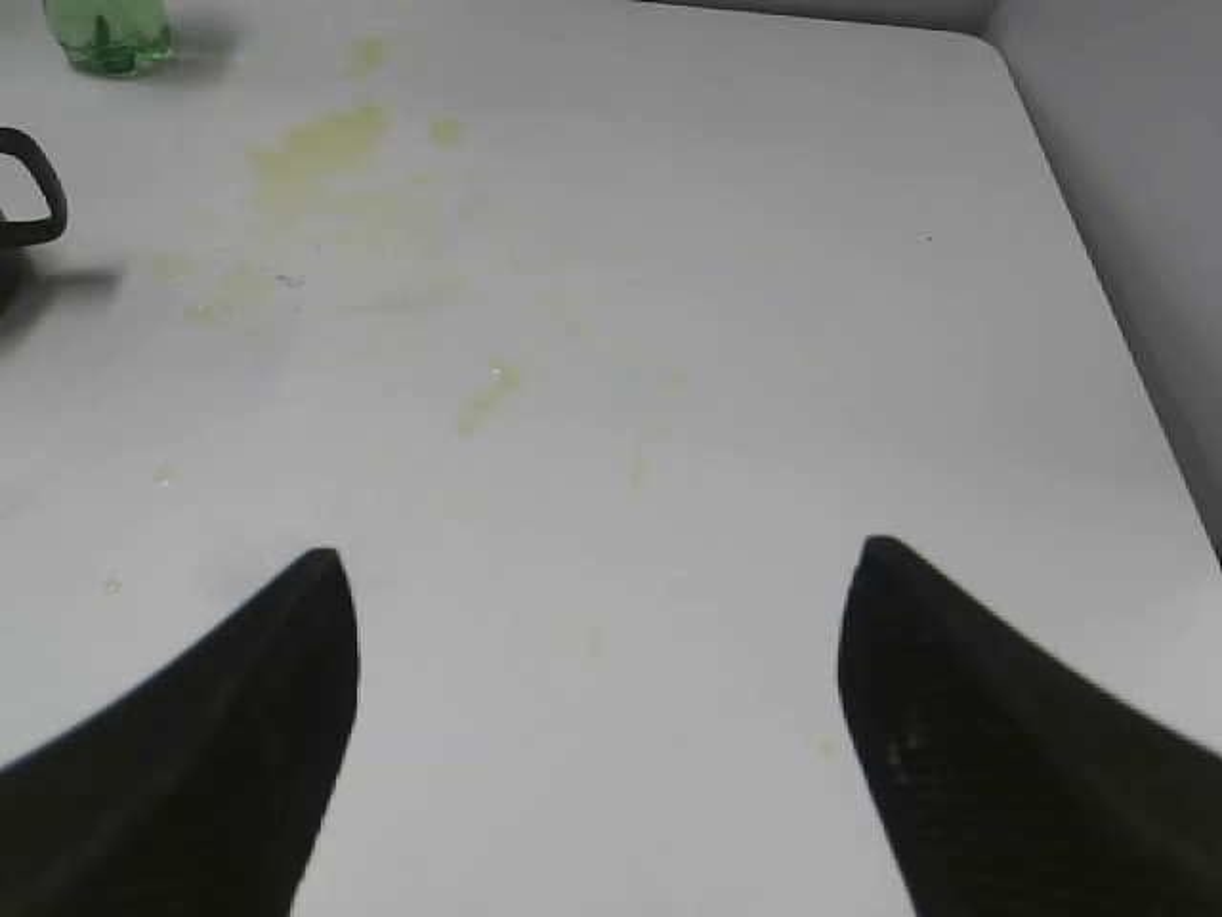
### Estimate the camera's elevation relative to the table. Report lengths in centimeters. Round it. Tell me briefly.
The lens's height over the table is 31 cm.

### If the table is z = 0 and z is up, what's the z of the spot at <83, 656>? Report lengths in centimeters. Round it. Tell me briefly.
Relative to the table, the height of the spot at <83, 656> is 0 cm.

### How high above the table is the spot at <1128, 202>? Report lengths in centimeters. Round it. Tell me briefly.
Relative to the table, the height of the spot at <1128, 202> is 2 cm.

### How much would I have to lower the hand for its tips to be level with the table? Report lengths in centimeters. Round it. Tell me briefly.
The fingertips are 20 cm off the table.

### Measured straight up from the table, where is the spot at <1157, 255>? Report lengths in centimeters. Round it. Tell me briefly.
Relative to the table, the height of the spot at <1157, 255> is 2 cm.

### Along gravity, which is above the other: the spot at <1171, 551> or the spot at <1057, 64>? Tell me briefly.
The one that's higher is the spot at <1057, 64>.

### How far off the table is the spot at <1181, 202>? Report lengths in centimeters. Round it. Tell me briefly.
Relative to the table, the height of the spot at <1181, 202> is 4 cm.

